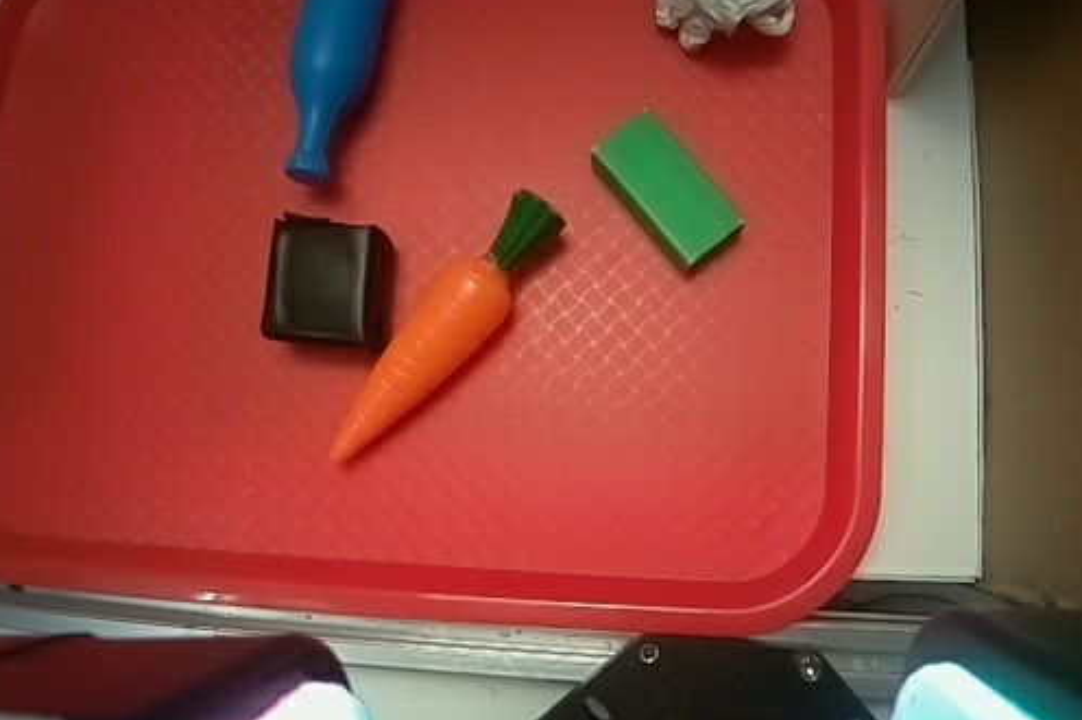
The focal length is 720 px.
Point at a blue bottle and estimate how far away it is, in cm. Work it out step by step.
Pixel: (341, 38)
Edge pixels: (294, 40), (376, 60)
Apparent size = sqrt((376 - 294)**2 + (60 - 40)**2) = 84 px
Real size ~ 3.3 cm
Distance = focal length * real size / apparent size = 720 * 3.3 / 84 = 28.3 cm
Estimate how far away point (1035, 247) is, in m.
0.27
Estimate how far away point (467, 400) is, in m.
0.29
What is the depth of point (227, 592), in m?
0.28
